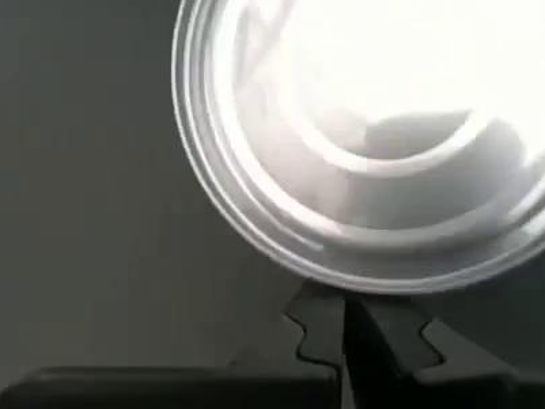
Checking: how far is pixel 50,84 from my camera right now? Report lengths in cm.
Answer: 14.7 cm or so.
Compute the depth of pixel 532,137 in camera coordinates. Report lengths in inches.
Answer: It's 3.8 in away.
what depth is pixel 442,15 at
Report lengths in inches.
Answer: Depth: 3.8 in.
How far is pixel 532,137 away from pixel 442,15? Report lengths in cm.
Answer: I get 3.5 cm.
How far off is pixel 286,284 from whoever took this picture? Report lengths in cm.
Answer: 12.5 cm.
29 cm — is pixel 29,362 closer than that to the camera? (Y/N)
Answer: Y
